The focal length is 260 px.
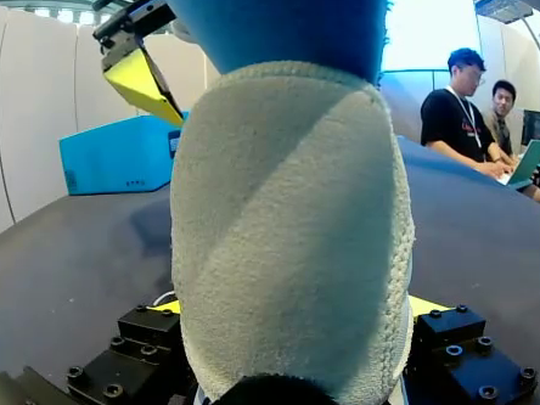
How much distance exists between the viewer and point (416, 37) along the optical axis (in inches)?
51.92

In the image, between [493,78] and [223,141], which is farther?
[493,78]

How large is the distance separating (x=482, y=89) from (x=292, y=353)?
2.583 m

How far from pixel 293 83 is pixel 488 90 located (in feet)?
8.471

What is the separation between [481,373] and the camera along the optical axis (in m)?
0.034

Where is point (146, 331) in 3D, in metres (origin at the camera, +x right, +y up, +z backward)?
(-0.038, -0.038, -0.064)

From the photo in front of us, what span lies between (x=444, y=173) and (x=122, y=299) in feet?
1.711

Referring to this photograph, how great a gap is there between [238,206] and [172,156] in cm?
51.1

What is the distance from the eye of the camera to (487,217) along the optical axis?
223mm

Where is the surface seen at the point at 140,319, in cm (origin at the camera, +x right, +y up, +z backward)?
(-4.2, -3.7, -6.9)

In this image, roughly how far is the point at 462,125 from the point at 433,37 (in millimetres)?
809

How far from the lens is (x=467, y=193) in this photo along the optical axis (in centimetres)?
29.7

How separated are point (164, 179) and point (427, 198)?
46.0 centimetres

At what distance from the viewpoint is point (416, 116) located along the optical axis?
1.788m

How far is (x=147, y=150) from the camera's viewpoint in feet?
1.405

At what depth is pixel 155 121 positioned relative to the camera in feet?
1.438

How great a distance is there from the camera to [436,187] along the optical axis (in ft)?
1.101

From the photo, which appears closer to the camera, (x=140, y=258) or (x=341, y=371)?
(x=341, y=371)

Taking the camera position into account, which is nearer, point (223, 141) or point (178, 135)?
point (223, 141)

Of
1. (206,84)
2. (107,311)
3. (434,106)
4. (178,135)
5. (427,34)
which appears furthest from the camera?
(206,84)

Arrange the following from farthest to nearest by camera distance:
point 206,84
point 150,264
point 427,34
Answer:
point 206,84, point 427,34, point 150,264

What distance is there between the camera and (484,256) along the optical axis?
161mm

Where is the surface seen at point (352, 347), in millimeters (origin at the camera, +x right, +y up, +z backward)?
(16, -31, -46)
